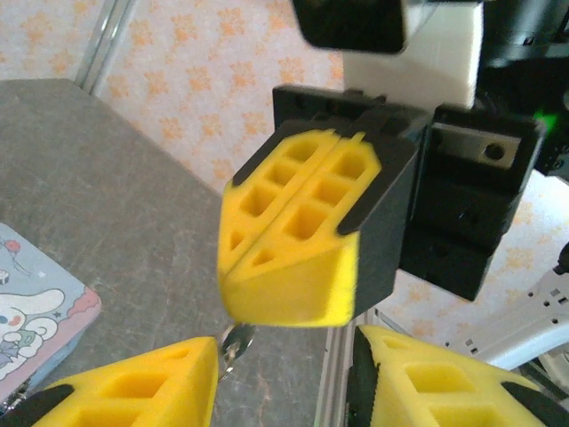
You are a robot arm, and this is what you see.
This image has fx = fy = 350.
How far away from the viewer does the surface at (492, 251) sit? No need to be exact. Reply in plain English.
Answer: 0.12m.
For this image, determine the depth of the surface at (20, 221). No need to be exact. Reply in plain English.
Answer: Its depth is about 0.41m.
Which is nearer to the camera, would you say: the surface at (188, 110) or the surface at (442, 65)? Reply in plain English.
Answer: Going with the surface at (442, 65).
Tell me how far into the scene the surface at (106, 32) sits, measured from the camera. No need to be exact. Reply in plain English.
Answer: Roughly 0.68m from the viewpoint.
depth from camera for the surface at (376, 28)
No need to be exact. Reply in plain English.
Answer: 0.11m, roughly.
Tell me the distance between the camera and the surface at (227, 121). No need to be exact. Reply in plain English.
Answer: It's roughly 0.71m from the lens.
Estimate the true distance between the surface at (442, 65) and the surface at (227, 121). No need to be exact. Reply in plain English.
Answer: Estimated: 0.63m.
